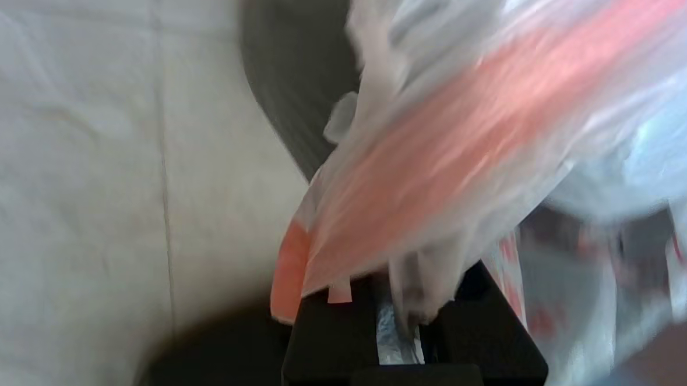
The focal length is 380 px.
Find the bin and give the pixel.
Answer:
(291, 89)

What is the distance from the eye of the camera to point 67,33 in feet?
1.016

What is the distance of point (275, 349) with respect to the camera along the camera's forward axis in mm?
528

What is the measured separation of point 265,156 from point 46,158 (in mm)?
204

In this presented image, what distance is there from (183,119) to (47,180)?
0.460 feet

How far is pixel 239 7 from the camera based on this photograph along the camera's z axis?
0.345m

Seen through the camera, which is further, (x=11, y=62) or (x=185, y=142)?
(x=185, y=142)

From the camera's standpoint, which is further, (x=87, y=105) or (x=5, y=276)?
(x=5, y=276)

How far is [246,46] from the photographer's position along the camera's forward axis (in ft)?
1.198

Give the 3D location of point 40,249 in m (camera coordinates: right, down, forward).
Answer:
(-0.322, 0.060, 0.403)

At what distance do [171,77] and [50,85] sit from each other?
0.312 ft

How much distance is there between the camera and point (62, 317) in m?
0.463

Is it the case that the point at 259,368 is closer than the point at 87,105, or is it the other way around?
the point at 87,105

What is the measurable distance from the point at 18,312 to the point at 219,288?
0.731 ft

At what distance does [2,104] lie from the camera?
1.050 feet

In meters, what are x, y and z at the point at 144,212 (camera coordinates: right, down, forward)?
(-0.222, 0.022, 0.423)

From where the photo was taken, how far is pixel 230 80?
1.238 feet

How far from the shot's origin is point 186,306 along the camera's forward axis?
1.728 ft
